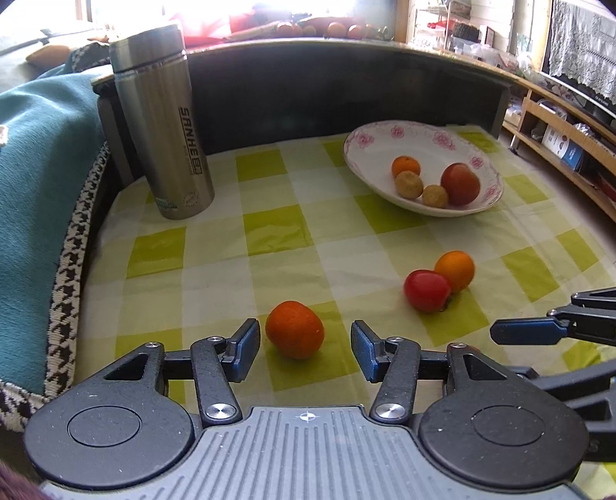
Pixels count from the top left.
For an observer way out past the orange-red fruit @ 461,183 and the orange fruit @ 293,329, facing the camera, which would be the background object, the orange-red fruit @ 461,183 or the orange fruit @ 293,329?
the orange fruit
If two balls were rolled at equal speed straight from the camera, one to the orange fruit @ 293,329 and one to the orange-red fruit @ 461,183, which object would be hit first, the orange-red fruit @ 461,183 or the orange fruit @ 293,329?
the orange fruit
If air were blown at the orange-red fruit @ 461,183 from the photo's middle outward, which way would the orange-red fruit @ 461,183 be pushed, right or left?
right
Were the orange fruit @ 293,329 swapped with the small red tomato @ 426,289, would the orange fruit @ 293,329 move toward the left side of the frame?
no
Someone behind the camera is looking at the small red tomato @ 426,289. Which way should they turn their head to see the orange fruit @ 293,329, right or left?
left
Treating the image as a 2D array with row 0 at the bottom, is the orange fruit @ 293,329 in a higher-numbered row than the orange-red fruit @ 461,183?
no
